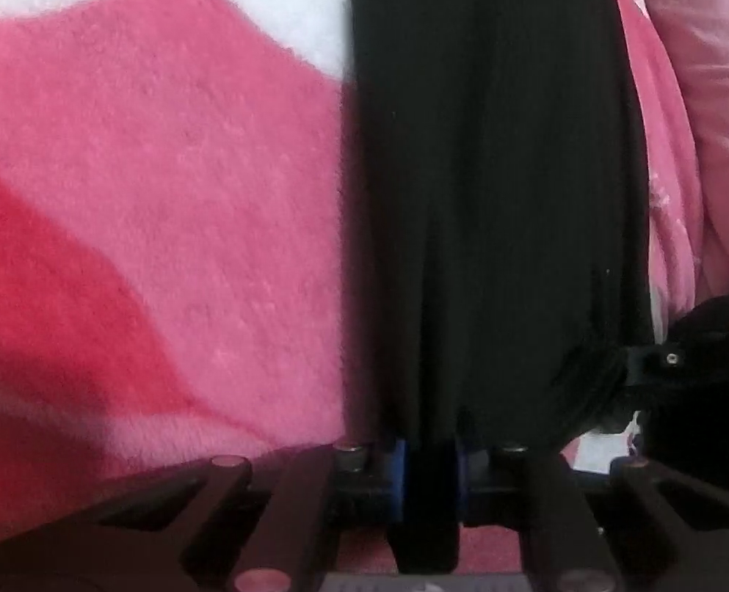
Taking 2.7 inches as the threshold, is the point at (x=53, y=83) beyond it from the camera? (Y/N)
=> Y
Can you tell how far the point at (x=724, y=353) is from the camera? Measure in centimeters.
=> around 19.8 centimeters
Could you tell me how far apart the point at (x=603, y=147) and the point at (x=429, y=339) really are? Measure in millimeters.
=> around 156 millimeters
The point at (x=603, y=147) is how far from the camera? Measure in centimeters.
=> around 23.6 centimeters
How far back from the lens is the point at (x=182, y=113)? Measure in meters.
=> around 0.107 meters
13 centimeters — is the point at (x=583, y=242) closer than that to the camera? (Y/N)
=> N
